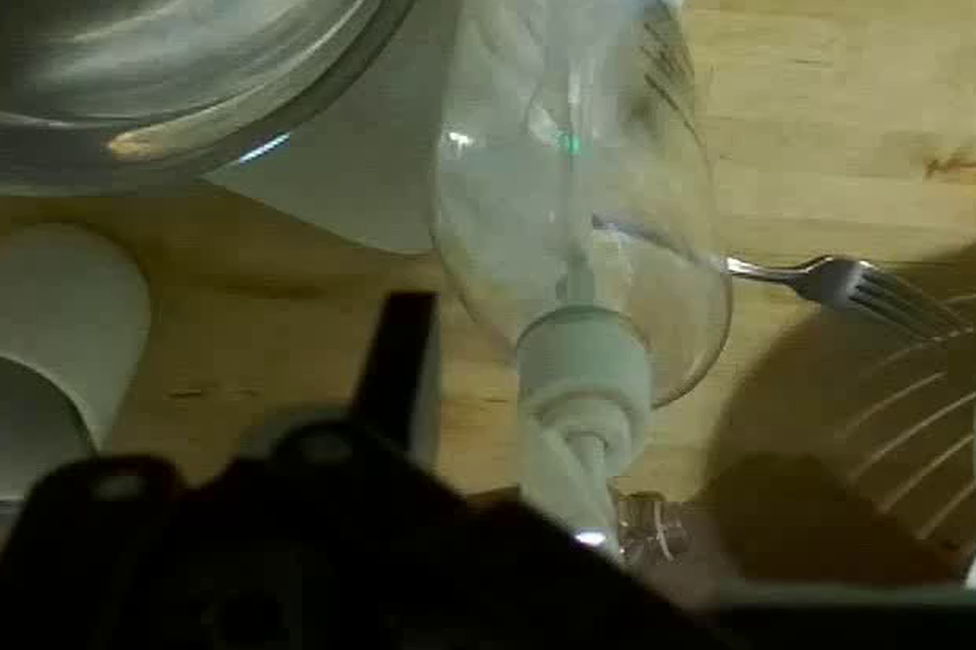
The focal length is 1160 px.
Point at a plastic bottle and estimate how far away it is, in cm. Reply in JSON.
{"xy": [570, 157], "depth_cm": 29.5}
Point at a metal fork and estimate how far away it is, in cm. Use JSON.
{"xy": [843, 283], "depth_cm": 51.3}
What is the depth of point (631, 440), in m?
0.249
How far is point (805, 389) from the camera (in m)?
0.551
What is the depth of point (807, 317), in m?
0.527
